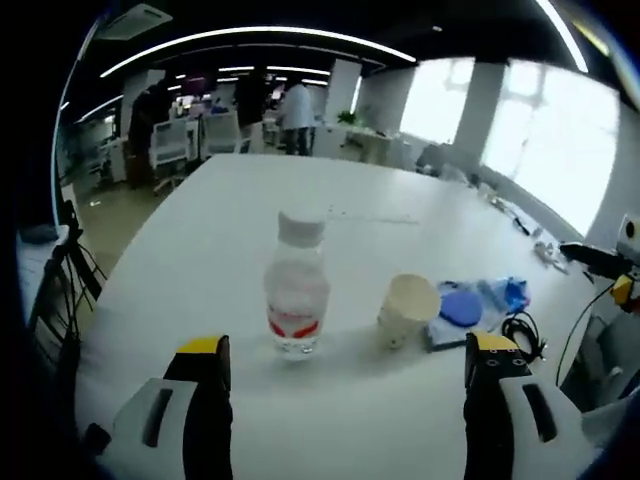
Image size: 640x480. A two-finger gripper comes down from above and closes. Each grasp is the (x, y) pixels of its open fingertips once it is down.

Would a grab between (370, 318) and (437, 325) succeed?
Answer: Yes

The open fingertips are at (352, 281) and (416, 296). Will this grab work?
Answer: No

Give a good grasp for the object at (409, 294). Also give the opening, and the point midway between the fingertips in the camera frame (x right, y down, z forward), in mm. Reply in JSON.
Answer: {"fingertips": [[376, 292], [435, 329]], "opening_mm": 89, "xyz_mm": [79, 79, 243]}

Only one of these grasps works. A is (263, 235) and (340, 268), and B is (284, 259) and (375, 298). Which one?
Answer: A

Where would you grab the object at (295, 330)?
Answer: [[258, 256], [336, 262]]

